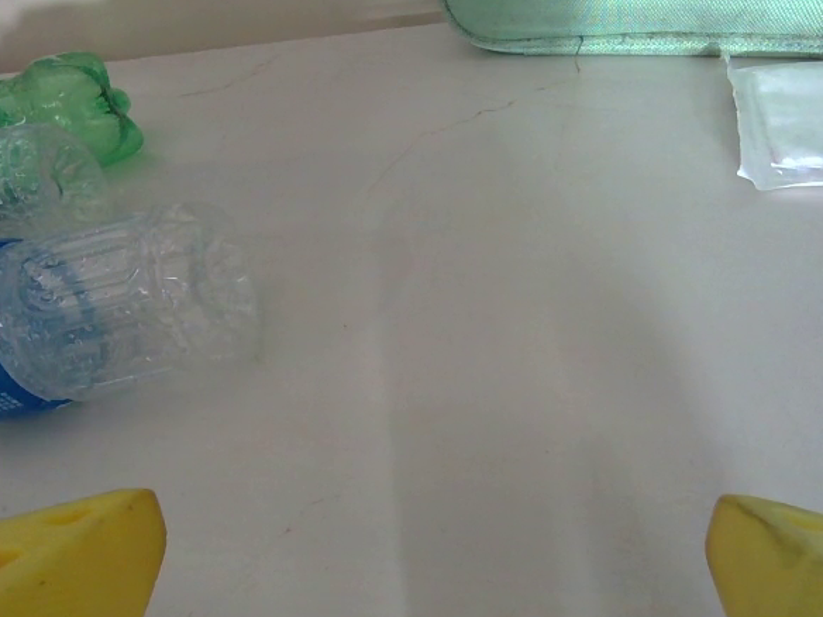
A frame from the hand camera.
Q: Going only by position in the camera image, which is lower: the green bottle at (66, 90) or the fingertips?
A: The fingertips are lower in the camera image.
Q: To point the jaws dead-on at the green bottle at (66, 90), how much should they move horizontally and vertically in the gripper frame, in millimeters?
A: To line the gripper up with the green bottle at (66, 90) in its own frame, it should move 195 mm to the left and 51 mm up.
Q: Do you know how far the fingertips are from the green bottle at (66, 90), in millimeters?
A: The gap from the gripper tips to the green bottle at (66, 90) is around 316 mm.
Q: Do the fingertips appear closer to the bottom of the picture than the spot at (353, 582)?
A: No.
